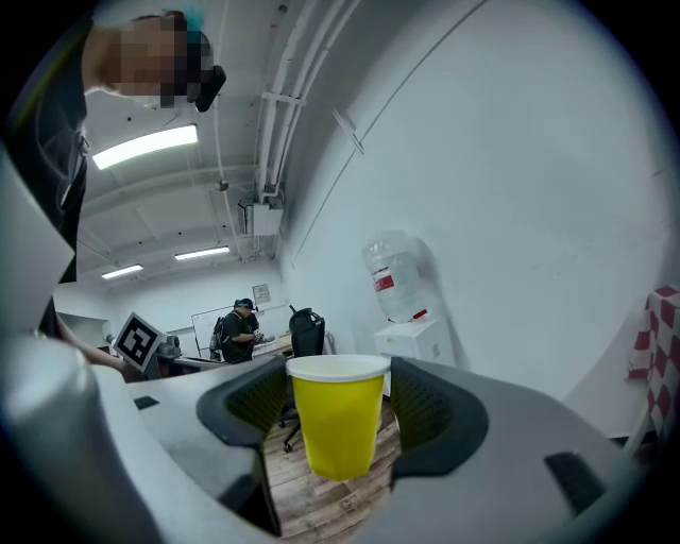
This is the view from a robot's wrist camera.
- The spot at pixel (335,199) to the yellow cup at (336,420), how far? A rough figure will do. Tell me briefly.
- Roughly 1.6 m.
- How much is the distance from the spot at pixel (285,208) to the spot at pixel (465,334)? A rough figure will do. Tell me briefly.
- 3.3 m or so.
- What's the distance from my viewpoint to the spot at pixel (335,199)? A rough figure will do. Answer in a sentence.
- That's 1.5 m.
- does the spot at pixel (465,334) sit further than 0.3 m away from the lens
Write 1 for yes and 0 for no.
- 1
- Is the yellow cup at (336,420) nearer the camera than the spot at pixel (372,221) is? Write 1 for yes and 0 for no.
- 1
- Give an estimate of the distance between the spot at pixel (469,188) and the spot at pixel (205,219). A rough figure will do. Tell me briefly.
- Straight line: 4.2 m.
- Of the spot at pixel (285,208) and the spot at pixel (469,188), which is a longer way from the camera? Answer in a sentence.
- The spot at pixel (285,208), it's more distant.
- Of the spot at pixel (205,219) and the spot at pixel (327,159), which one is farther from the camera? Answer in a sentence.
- The spot at pixel (205,219) is more distant.
